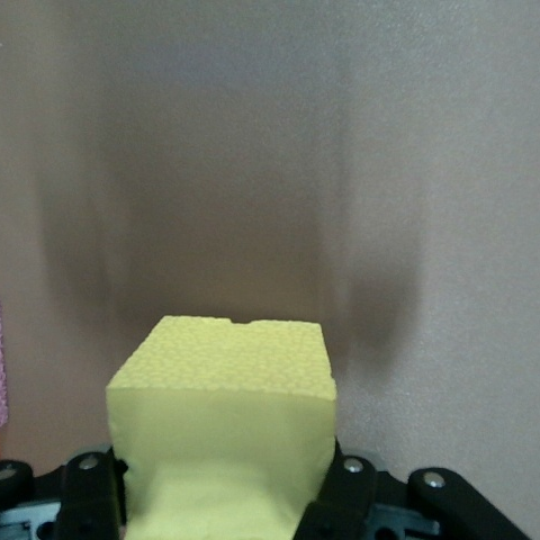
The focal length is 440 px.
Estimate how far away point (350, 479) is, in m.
0.109
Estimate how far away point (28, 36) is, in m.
0.162
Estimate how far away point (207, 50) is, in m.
0.153
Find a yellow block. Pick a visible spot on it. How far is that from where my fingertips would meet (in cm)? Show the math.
Where the fingertips would meet: pixel (234, 439), depth ≈ 16.4 cm
Yellow block: pixel (222, 405), depth ≈ 11.0 cm
Ahead = object depth - fingertip depth = 11.0 - 16.4 = -5.4 cm
Right of the fingertips ≈ 0.0 cm
Down from the fingertips ≈ -2.9 cm
Distance = √(ahead² + right² + down²) = √((-5.4)² + 0.0² + (-2.9)²) = 6.1 cm
